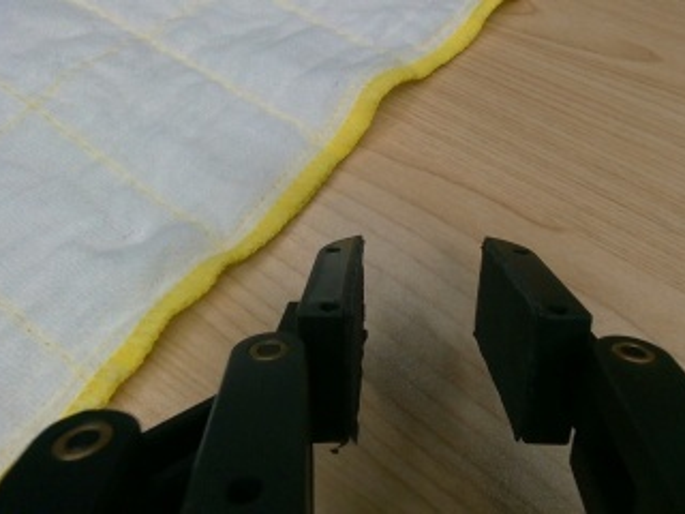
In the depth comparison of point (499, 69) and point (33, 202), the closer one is point (33, 202).
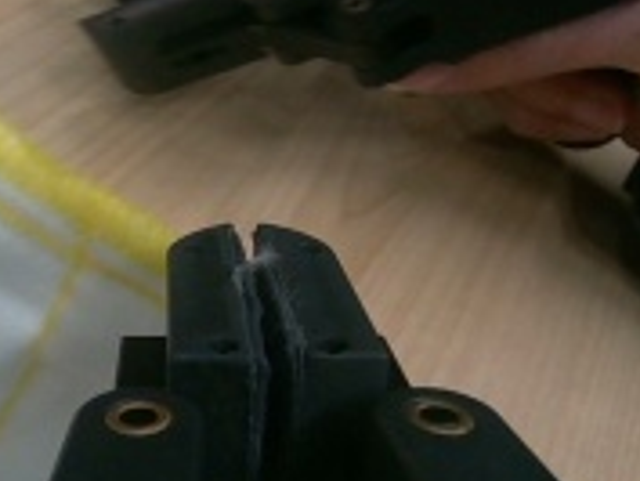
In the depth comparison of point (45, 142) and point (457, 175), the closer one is point (45, 142).
